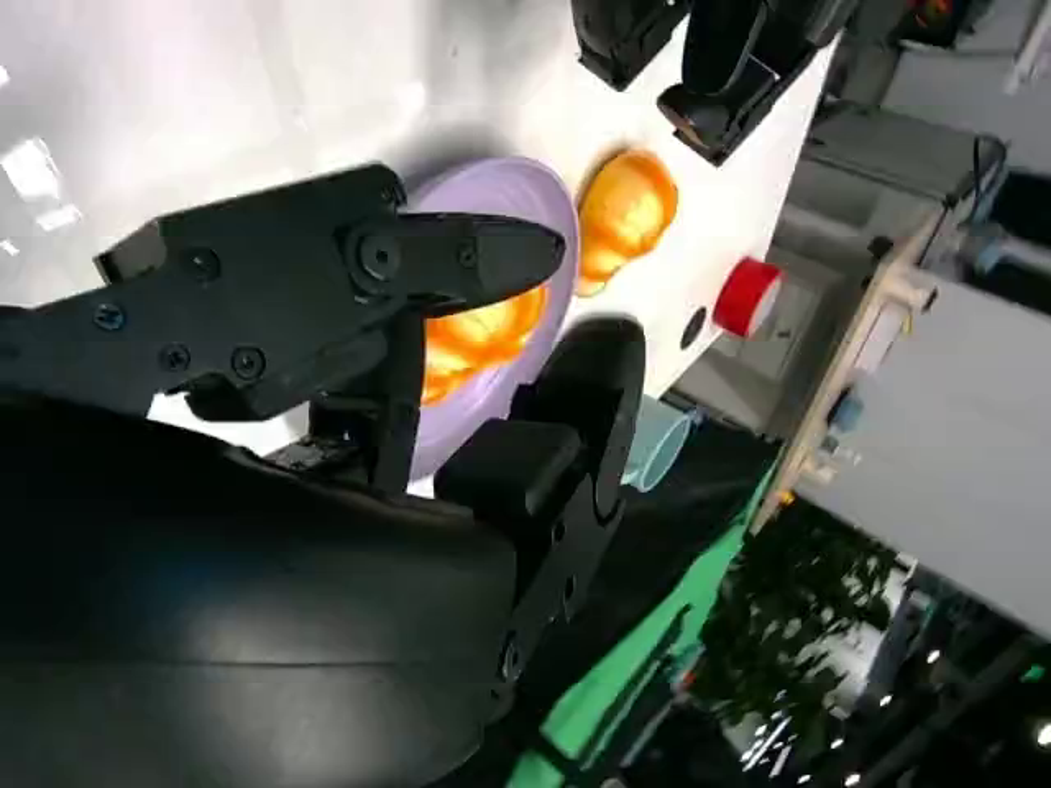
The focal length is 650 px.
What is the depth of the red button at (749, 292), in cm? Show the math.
True span ≈ 9.3 cm
Edge pixels: (729, 333), (764, 263)
Span in the image = sqrt((764 - 729)^2 + (333 - 263)^2) = 78 px
Depth = focal length * true span / span in the image = 650 * 9.3 / 78 = 77.5 cm
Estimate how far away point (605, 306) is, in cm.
53.4
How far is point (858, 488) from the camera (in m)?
2.387
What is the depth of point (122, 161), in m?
0.201
